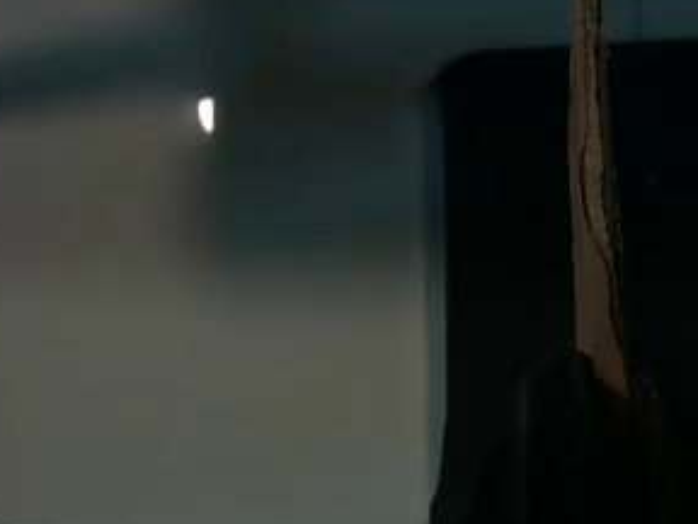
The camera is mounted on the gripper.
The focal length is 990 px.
depth of point (301,496) ... 0.757 m
point (13,498) depth value ... 0.879 m
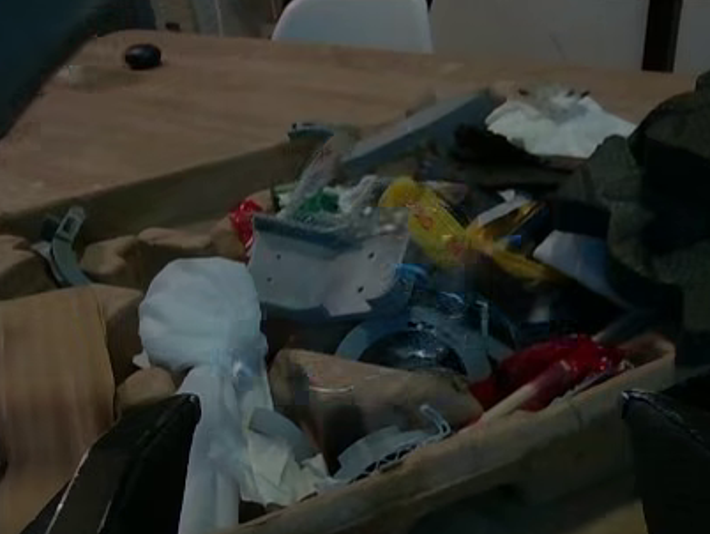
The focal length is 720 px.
depth of the white crumpled wad seen at (212,340) ... 0.230 m
the yellow wrapper seen at (444,225) depth value ... 0.276 m
